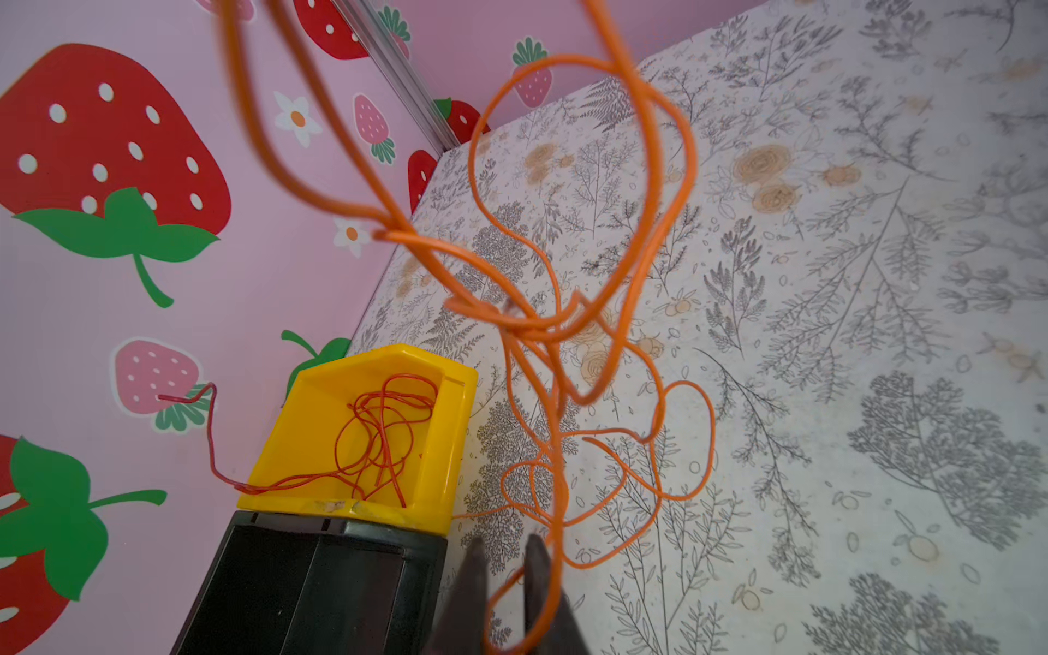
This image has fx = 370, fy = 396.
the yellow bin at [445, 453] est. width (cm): 12.1
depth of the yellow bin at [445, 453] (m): 0.270
